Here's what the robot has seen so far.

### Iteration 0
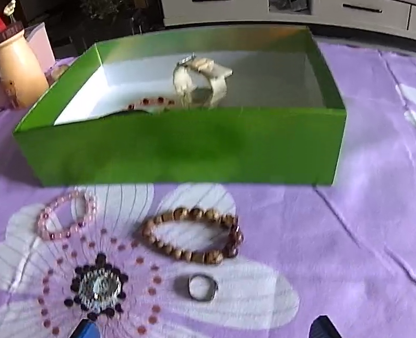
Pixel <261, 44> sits 38 cm from the camera.
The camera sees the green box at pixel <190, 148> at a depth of 25 cm.
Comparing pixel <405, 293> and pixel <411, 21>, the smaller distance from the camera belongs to pixel <405, 293>.
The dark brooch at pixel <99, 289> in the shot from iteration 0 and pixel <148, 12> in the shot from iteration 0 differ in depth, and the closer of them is the dark brooch at pixel <99, 289> in the shot from iteration 0.

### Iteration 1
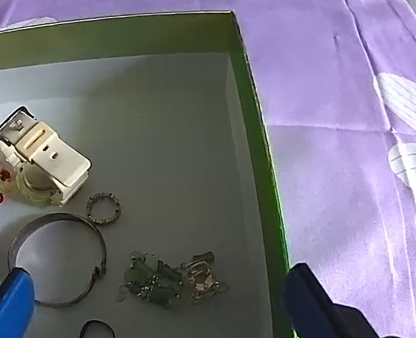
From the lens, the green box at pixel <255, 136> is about 20 cm away.
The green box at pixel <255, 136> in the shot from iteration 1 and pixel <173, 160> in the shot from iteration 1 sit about 8 cm from each other.
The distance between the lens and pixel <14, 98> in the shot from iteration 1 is 27 cm.
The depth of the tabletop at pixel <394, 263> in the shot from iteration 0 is 20 cm.
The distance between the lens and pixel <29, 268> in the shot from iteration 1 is 21 cm.
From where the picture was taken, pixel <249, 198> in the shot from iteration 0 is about 26 cm away.
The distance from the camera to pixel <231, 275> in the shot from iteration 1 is 22 cm.
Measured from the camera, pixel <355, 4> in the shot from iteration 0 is 153 cm away.
